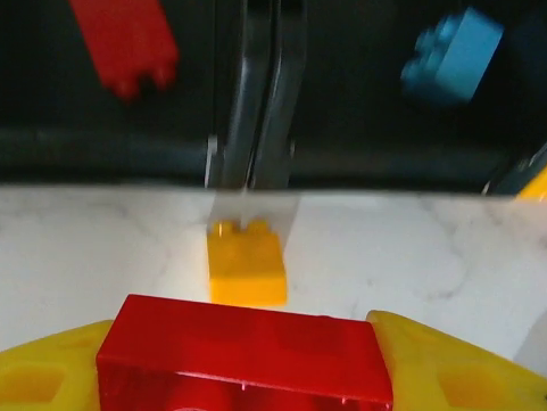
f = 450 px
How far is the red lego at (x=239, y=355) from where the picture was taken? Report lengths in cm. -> 7.0 centimetres
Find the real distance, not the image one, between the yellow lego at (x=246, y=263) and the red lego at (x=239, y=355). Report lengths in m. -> 0.115 metres
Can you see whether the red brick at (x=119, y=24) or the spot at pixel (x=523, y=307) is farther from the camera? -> The spot at pixel (x=523, y=307)
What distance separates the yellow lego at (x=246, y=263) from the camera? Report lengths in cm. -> 18.5 centimetres
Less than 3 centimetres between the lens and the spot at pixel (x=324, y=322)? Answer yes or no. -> No
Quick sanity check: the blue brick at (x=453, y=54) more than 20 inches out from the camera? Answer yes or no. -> No
